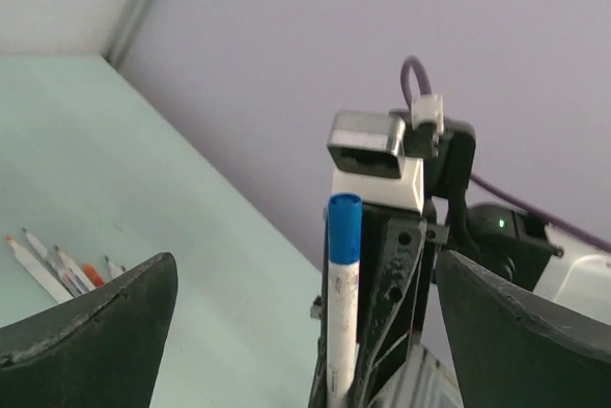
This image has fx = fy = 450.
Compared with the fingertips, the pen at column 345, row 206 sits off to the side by 17 mm to the right.
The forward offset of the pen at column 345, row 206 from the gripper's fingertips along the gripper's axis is 47 mm.
